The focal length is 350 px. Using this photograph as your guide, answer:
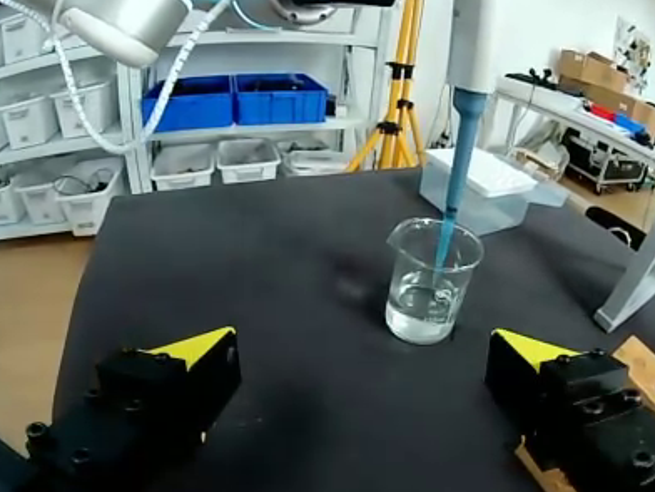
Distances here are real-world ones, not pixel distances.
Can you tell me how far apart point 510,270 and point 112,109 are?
1767 mm

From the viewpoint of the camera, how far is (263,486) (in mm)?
168

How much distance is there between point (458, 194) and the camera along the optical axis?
0.218 metres

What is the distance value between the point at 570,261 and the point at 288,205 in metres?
0.362

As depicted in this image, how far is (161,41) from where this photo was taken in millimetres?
264

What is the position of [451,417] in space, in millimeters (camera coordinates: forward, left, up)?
(210, -81, -120)

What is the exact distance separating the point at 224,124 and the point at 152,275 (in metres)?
1.297

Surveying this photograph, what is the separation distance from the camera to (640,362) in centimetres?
13.3

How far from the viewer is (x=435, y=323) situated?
0.823ft

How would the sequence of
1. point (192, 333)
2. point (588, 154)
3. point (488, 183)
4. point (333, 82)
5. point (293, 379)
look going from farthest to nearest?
point (588, 154) → point (333, 82) → point (488, 183) → point (192, 333) → point (293, 379)

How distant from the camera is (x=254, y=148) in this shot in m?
1.928

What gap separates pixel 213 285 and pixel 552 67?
3.497m

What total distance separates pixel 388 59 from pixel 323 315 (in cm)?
173.5

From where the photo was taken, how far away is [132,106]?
1.305 m

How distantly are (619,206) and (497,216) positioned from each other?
10.004 feet

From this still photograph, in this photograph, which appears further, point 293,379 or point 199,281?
point 199,281

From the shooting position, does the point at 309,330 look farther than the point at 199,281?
No

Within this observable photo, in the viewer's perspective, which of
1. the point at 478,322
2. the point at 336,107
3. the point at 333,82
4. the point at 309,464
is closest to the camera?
the point at 309,464

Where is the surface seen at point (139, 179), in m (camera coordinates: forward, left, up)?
(1.506, 0.913, 0.292)

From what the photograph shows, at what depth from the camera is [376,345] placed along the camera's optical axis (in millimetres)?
266

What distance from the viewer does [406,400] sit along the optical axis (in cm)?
22.4

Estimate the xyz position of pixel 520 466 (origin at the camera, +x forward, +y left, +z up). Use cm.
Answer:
(17.2, -11.9, -14.9)

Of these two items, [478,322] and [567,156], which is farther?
[567,156]
